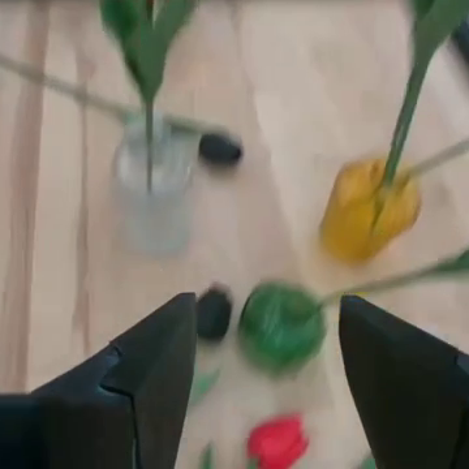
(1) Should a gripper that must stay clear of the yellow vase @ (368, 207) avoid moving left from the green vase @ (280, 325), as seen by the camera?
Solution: no
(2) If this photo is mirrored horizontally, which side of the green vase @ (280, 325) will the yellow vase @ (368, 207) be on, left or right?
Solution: left
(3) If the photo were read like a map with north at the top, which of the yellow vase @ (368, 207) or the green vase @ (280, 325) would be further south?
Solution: the green vase
